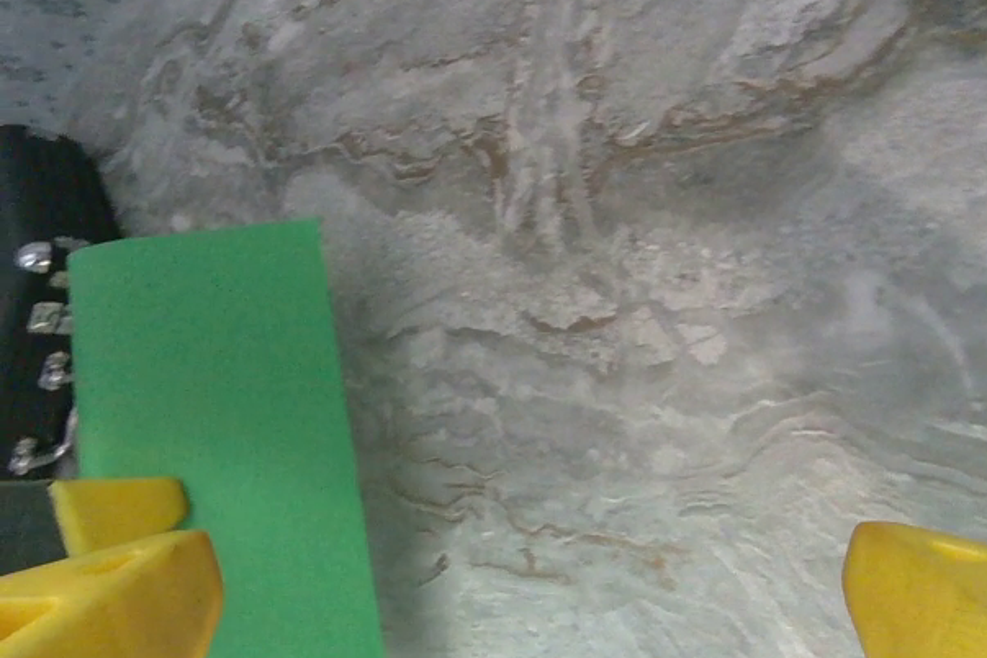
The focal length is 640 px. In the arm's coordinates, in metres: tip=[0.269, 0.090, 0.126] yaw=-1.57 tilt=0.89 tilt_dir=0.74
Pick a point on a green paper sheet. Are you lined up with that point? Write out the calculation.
Green paper sheet: at (208, 374)
Going straight down, the gripper lands at: (787, 490)
Gap right in the image ≈ -0.174 m
Gap up in the image ≈ 0.040 m
Image right, in the arm's axes = (cos(yaw), sin(yaw)) = (cos(-1.57), sin(-1.57)) = (0.001, -1.000)
Image up, in the arm's axes = (-sin(yaw), cos(yaw)) = (1.000, 0.001)
Move = gap right * image right + gap up * image up = -0.174 * (0.001, -1.000) + 0.040 * (1.000, 0.001) = (0.040, 0.174) m
New position = tip + move = (0.269, 0.090) + (0.040, 0.174) = (0.309, 0.264) m
Distance to move = sqrt(0.040^2 + 0.174^2) = 0.179 m
Lined up (within 0.02 m)? 0.179 >= 0.02, so no
